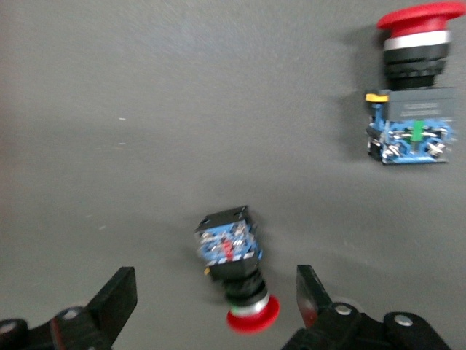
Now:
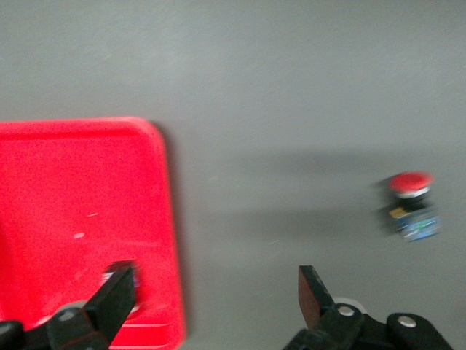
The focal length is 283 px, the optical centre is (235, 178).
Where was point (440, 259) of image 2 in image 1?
[436, 237]
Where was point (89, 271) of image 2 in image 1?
out of view
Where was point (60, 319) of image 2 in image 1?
on the gripper
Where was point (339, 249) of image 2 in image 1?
[245, 163]
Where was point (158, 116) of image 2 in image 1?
out of view
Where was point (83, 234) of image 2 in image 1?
out of view
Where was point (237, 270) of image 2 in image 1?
[54, 159]
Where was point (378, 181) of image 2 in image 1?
[351, 29]
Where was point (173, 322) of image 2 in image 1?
out of view
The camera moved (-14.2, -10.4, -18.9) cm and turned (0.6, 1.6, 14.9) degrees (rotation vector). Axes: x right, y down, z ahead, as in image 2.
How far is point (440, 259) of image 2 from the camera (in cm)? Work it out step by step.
Same point in image 1: (436, 237)
Lens distortion: small
Without the rotation = (436, 237) rotated by (-0.6, -1.6, -14.9) degrees = (433, 187)
Parallax in y = 187 − 259 = -72 px
Pixels from centre = 187 − 178 = 9 px
Depth = (focal length × move down − pixels from centre × move ahead) ÷ parallax = (283 × (-10.4) − 9 × (-18.9)) ÷ (-72) = (-2943.2 − (-170.1)) ÷ (-72) = -2773.1 ÷ (-72) = 38.5 cm
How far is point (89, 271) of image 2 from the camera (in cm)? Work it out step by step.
Same point in image 1: out of view, so can't triangulate
Depth ≈ 40.0 cm
